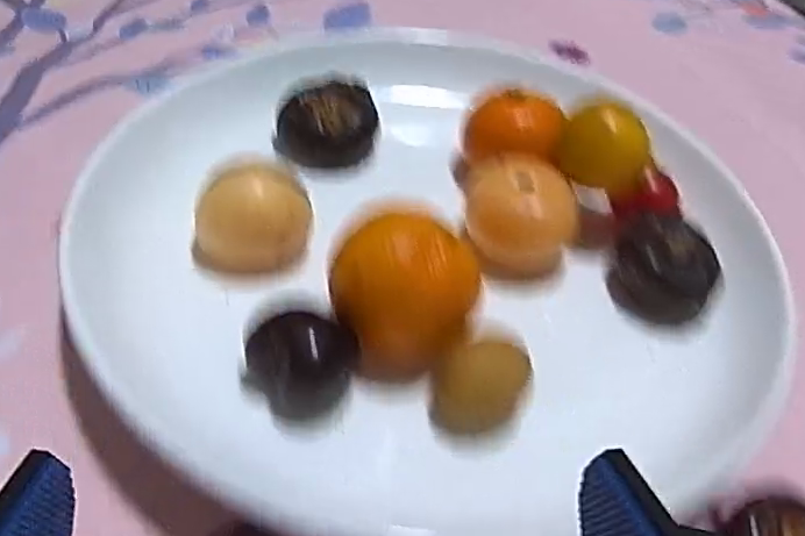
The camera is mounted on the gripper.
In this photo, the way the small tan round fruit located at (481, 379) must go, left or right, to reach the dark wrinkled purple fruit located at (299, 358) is left.
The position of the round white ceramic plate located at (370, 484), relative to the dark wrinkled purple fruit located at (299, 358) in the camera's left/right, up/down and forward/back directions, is 0.8 in to the right, 1.4 in down and 0.2 in back.
